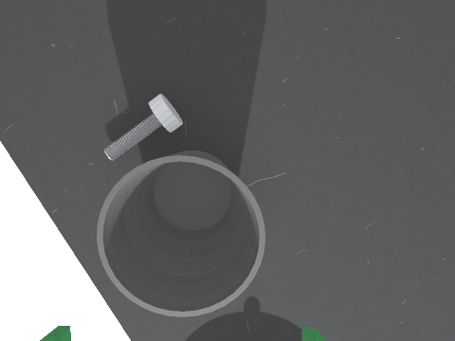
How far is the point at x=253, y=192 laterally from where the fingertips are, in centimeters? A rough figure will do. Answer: Roughly 3 cm right for the point at x=253, y=192.
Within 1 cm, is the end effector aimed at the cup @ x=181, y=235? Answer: No.
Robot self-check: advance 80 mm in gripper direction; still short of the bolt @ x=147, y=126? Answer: Yes.
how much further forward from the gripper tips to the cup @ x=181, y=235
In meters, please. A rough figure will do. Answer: 0.18 m ahead.
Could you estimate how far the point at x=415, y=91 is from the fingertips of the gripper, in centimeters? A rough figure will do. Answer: roughly 25 cm
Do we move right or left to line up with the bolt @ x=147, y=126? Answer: Left, no doubt.
